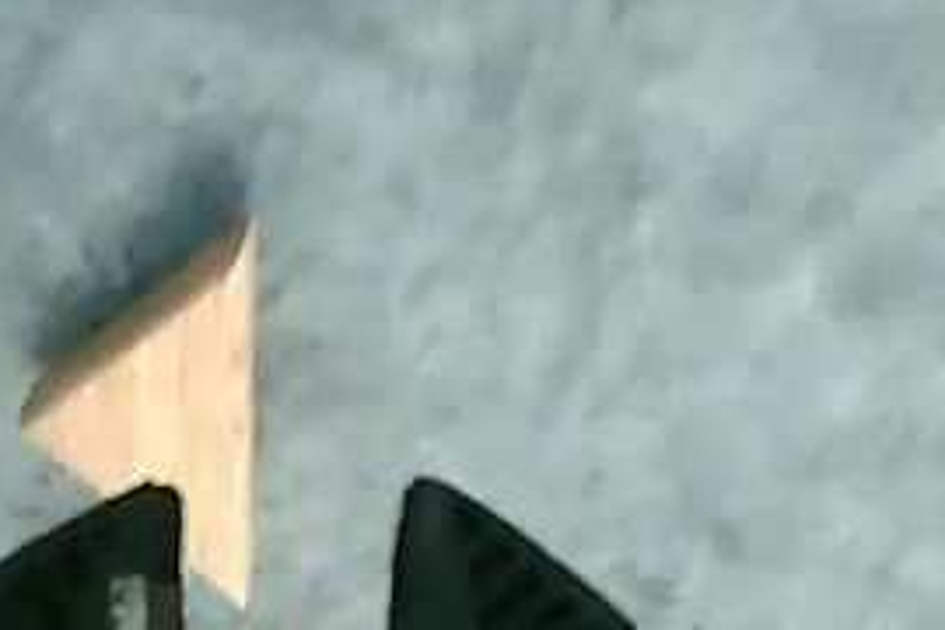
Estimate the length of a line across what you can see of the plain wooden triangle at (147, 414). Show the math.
Real span ≈ 2.5 cm
Endpoints: (22, 414), (253, 414)
Span in the image = 253 − 22 = 231 px
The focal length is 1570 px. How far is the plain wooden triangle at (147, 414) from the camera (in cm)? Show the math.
Distance from the camera = focal length × real span ÷ span in the image = 1570 × 2.5 ÷ 231 = 17.0 cm
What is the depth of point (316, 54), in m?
0.150
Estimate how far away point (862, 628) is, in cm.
18.1
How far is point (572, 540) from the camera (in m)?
0.179
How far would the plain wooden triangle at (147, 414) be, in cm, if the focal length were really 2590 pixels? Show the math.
Distance from the camera = focal length × real span ÷ span in the image = 2590 × 2.5 ÷ 231 = 28.0 cm
